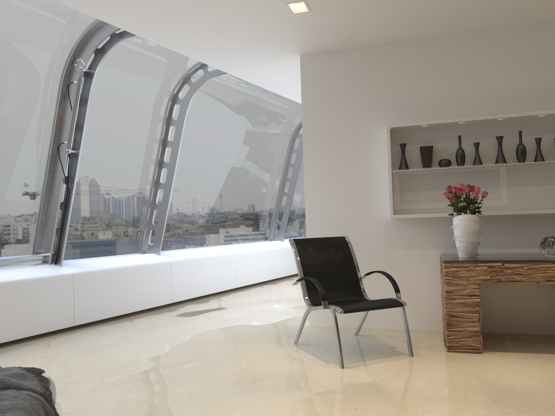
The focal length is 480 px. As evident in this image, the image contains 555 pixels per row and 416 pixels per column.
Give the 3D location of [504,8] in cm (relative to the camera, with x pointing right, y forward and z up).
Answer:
(197, 416, 173)

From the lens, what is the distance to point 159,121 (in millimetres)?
6492

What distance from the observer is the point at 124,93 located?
5.89m

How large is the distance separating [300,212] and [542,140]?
671 cm

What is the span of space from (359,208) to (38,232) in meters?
3.52

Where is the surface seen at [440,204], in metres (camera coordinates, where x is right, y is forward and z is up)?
(1.54, 4.55, 0.03)

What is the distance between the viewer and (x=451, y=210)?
453 cm

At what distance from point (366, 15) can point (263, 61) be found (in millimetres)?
1456

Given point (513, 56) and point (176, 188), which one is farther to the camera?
point (176, 188)

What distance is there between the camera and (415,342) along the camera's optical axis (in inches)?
170

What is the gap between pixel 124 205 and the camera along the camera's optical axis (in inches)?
250

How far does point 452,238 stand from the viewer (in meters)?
4.24

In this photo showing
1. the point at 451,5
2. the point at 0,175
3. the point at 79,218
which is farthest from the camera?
the point at 79,218

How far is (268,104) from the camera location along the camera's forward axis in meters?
8.20

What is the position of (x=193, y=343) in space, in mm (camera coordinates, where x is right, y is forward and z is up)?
(-795, 4534, -1276)

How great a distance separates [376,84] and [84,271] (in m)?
3.78

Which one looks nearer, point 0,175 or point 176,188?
point 0,175

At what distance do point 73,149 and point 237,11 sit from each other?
8.07 feet

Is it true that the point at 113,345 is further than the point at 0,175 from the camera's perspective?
No

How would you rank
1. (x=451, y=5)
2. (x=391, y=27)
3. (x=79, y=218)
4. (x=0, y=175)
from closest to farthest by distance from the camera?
(x=451, y=5) → (x=391, y=27) → (x=0, y=175) → (x=79, y=218)

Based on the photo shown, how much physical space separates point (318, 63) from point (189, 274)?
138 inches

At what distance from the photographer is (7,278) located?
4699 millimetres

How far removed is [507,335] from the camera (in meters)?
4.45
